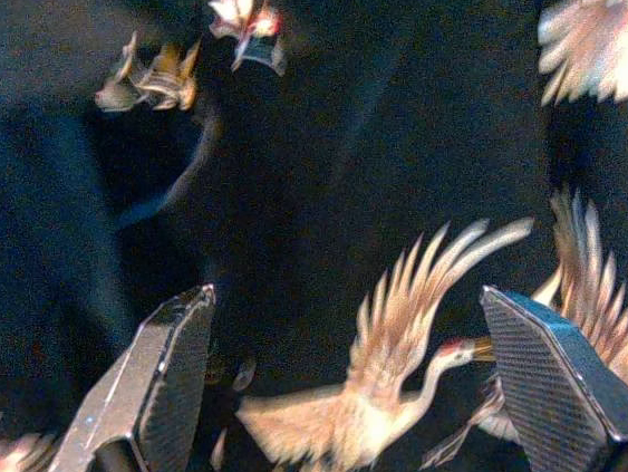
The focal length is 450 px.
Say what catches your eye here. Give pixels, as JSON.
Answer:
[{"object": "printed cloth", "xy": [377, 202]}]

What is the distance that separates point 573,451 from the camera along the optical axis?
76mm

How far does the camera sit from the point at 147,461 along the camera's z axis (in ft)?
0.231

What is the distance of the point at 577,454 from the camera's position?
0.246ft

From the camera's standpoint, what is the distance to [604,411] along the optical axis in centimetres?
7.2

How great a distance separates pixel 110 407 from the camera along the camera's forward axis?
7.4 cm

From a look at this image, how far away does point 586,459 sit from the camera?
7.3cm
